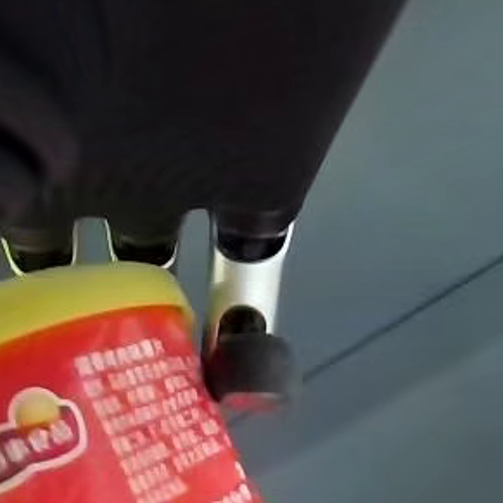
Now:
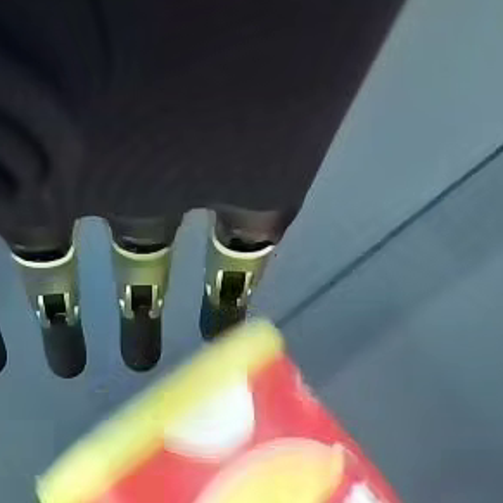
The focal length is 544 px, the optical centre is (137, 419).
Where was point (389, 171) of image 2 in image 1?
[492, 201]
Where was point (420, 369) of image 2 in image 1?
[501, 386]
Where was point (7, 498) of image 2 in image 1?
hidden
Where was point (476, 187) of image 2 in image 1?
out of view
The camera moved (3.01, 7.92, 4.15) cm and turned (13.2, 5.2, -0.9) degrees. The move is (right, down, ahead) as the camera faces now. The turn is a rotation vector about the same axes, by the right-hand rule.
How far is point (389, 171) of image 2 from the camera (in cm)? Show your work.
Match in image 1: (492, 201)
Lens distortion: small
With the camera's turn undone = (492, 201) rotated by (-13.2, -5.2, 0.9) degrees = (409, 348)
Parallax in y = 348 - 171 = 177 px
Pixels from centre = 348 - 419 = -71 px
Depth = (focal length × move down - pixels from centre × move ahead) / parallax = (544 × 7.92 - (-71) × 4.15) / 177 = (4308.48 - (-294.65)) / 177 = 4603.13 / 177 = 26.0 cm
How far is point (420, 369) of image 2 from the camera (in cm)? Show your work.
Match in image 1: (501, 386)
Lens distortion: small
With the camera's turn undone = (501, 386) rotated by (-13.2, -5.2, 0.9) degrees = (437, 516)
Parallax in y = 516 - 369 = 147 px
Pixels from centre = 516 - 419 = 97 px
Depth = (focal length × move down - pixels from centre × move ahead) / parallax = (544 × 7.92 - 97 × 4.15) / 147 = (4308.48 - 402.55) / 147 = 3905.93 / 147 = 26.6 cm
